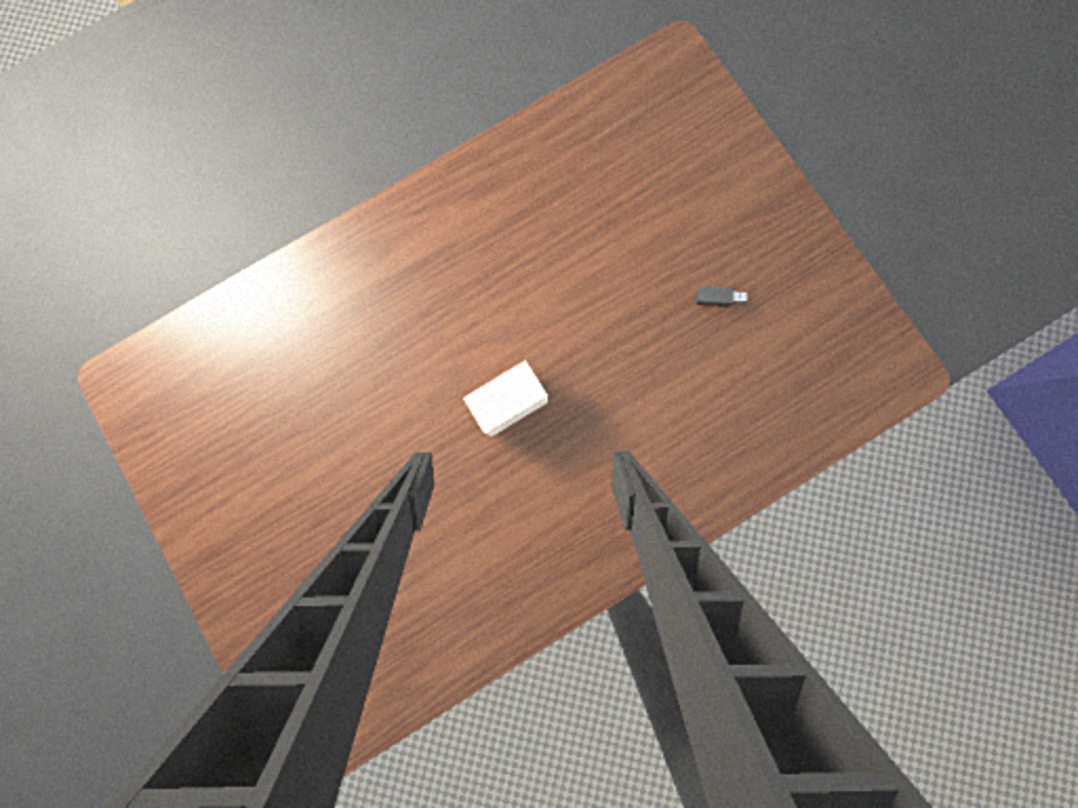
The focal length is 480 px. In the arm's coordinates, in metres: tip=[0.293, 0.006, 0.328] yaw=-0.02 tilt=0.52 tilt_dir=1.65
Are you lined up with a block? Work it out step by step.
Block: at (506, 398)
Spot straight below the gripper: (540, 462)
Offset right in the image: about -0.026 m
Offset up in the image: about 0.050 m
Image right, in the arm's axes = (cos(yaw), sin(yaw)) = (cos(-0.02), sin(-0.02)) = (1.000, -0.020)
Image up, in the arm's axes = (-sin(yaw), cos(yaw)) = (0.020, 1.000)
Move = offset right * image right + offset up * image up = -0.026 * (1.000, -0.020) + 0.050 * (0.020, 1.000) = (-0.025, 0.051) m
Target = tip + move = (0.293, 0.006) + (-0.025, 0.051) = (0.268, 0.057) m
Length of the move = sqrt((-0.025)^2 + 0.051^2) = 0.057 m
Lined up (within 0.02 m)? 0.057 >= 0.02, so no
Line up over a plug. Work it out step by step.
Plug: at (716, 297)
Spot straight below the gripper: (540, 462)
Offset right in the image: about 0.154 m
Offset up in the image: about 0.144 m
Image right, in the arm's axes = (cos(yaw), sin(yaw)) = (cos(-0.02), sin(-0.02)) = (1.000, -0.020)
Image up, in the arm's axes = (-sin(yaw), cos(yaw)) = (0.020, 1.000)
Move = offset right * image right + offset up * image up = 0.154 * (1.000, -0.020) + 0.144 * (0.020, 1.000) = (0.157, 0.141) m
Target = tip + move = (0.293, 0.006) + (0.157, 0.141) = (0.450, 0.147) m
Length of the move = sqrt(0.157^2 + 0.141^2) = 0.211 m
Lined up to begin with (within 0.02 m)? 0.211 >= 0.02, so no
